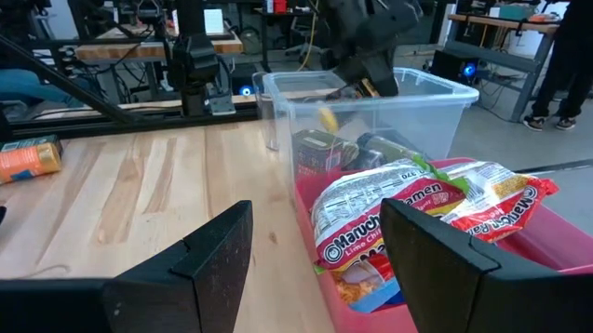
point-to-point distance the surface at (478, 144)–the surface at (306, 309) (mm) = 2594
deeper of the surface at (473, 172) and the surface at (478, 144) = surface at (478, 144)
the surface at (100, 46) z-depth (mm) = 1532
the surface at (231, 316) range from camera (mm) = 84
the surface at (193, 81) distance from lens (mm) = 597
